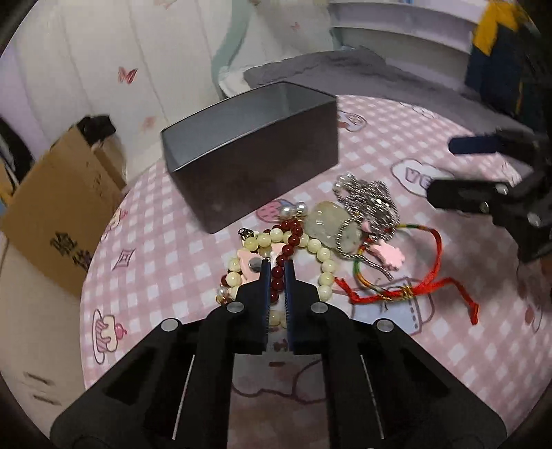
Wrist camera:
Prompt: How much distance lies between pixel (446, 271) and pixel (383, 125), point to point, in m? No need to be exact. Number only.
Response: 0.20

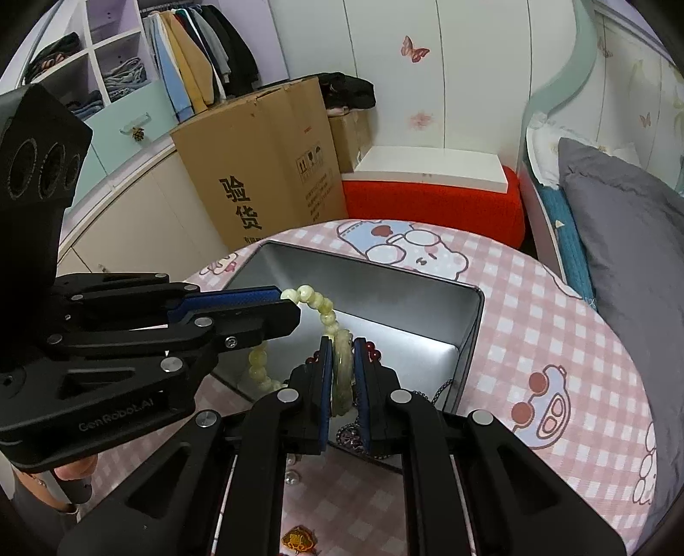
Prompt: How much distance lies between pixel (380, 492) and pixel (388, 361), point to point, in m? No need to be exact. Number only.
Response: 0.09

